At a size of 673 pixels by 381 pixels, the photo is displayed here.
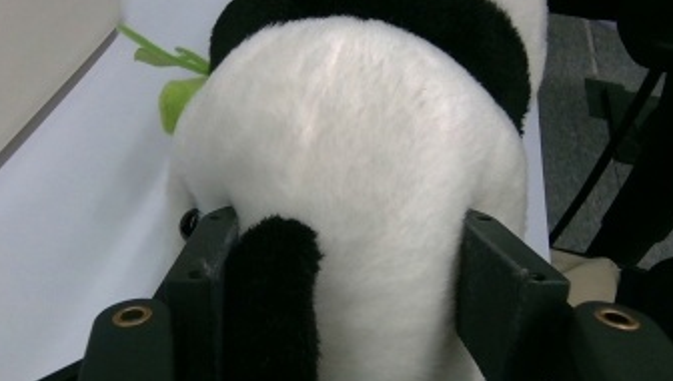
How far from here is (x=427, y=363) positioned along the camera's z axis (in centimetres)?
8.9

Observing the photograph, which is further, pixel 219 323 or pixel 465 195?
pixel 465 195

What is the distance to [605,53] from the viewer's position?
1.528 m

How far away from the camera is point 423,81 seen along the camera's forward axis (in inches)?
3.57

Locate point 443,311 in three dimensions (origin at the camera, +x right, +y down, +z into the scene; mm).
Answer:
(22, 25, 89)

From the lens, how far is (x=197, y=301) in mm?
67

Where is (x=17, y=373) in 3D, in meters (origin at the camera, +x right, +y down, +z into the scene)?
(-0.137, 0.078, 0.173)

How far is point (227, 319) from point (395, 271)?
3.3cm

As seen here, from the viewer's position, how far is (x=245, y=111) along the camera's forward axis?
0.090 metres

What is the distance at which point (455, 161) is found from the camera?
0.294ft

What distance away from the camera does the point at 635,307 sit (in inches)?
13.22

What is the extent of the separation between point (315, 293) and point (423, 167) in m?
0.032

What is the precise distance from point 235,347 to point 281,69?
5.5 centimetres

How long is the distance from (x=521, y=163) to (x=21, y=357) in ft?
0.690

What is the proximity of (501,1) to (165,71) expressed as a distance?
223 mm

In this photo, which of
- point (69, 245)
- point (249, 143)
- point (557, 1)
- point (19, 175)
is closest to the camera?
point (249, 143)

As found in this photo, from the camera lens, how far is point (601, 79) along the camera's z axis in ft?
4.741

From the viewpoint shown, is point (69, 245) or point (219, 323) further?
point (69, 245)

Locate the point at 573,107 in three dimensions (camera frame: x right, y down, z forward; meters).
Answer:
(0.705, -0.247, 1.353)

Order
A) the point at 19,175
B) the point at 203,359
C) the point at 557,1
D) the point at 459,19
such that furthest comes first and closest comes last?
the point at 557,1
the point at 19,175
the point at 459,19
the point at 203,359

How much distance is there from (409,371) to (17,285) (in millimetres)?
199

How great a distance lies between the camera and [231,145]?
9.2cm

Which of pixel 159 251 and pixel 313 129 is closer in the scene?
pixel 313 129
